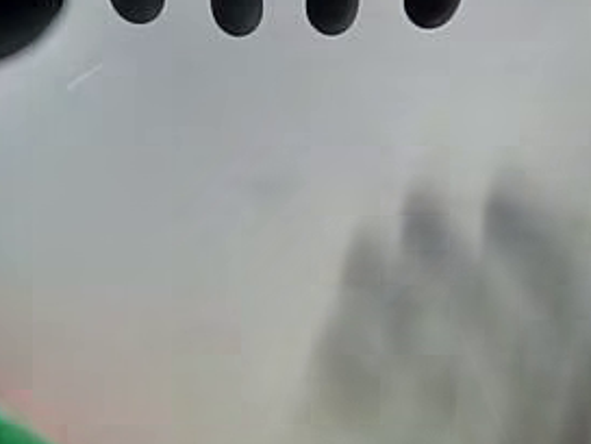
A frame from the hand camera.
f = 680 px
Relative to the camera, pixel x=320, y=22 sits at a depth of 0.19m.
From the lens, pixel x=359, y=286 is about 0.24m away.
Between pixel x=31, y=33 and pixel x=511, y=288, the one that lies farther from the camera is pixel x=511, y=288.
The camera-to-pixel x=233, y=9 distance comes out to 0.18m.
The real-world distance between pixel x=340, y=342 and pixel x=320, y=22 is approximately 0.11m.
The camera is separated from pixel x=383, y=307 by 0.24m.
